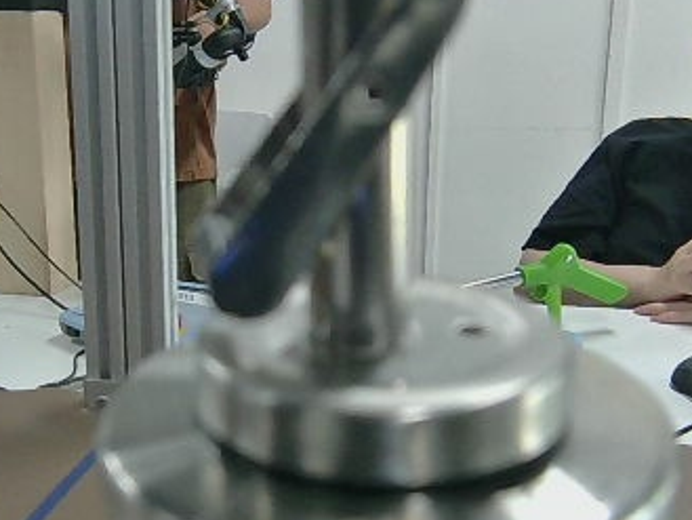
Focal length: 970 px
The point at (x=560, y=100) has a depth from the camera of 2472 mm.
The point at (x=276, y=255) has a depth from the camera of 170 mm.
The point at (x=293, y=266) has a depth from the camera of 170 mm.
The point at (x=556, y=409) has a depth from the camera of 177 mm.
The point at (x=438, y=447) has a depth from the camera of 165 mm.
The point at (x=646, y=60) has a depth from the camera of 2428 mm.
